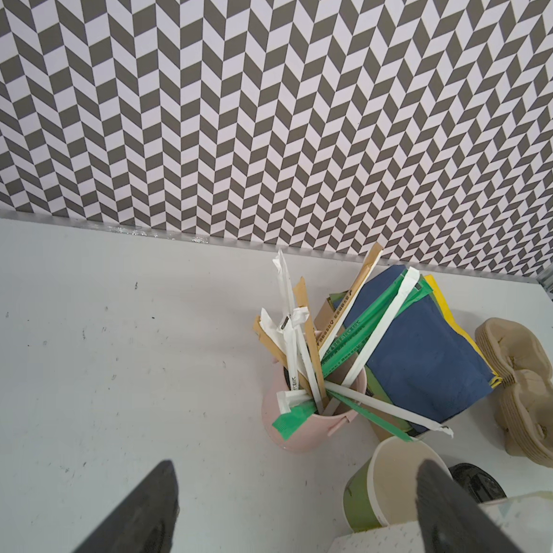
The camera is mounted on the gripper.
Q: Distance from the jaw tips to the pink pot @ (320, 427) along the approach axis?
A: 6.8 inches
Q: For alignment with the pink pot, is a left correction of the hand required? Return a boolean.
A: false
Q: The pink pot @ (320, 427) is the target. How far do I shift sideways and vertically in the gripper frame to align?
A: 1.5 inches right and 7.1 inches down
